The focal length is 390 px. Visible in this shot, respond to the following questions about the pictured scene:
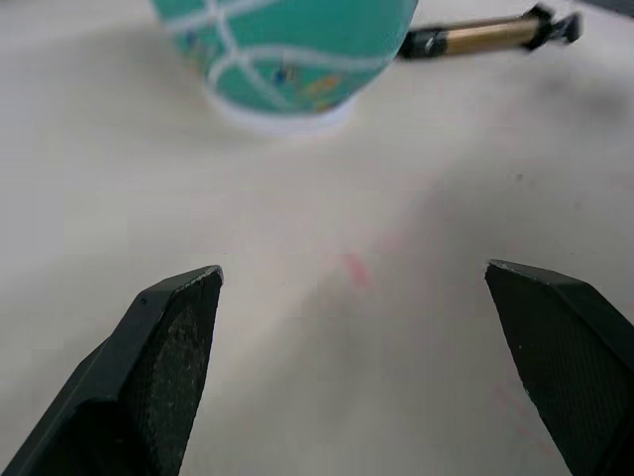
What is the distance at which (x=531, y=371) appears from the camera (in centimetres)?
8.2

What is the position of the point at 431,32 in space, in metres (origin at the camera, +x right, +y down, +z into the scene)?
(0.105, -0.189, 0.357)

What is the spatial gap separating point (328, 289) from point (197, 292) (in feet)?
0.34

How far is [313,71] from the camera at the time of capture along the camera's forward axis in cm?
21.1

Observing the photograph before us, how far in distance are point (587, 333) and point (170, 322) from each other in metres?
0.07

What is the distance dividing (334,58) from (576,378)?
187 mm

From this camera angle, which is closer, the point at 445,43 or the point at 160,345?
the point at 160,345

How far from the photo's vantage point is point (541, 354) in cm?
7.8

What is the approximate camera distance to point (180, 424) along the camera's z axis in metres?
0.07

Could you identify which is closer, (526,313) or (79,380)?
(79,380)

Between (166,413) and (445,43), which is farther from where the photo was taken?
(445,43)

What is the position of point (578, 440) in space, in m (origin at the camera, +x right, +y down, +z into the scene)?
(0.045, 0.035, 0.067)

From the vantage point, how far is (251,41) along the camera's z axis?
191 mm

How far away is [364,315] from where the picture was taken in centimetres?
17.5

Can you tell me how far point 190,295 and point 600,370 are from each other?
74 mm

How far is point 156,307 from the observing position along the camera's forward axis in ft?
0.23

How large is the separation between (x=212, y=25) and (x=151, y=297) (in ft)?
0.53

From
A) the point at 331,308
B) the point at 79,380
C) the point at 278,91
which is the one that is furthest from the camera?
the point at 278,91

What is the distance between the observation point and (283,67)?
20.6 cm

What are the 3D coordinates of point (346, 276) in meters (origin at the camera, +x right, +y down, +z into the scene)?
(0.014, 0.019, 0.191)

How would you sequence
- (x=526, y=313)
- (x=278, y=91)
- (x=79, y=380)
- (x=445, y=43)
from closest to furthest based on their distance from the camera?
(x=79, y=380) → (x=526, y=313) → (x=278, y=91) → (x=445, y=43)

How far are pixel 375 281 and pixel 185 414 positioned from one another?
0.13 m

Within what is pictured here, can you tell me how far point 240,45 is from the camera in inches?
7.61
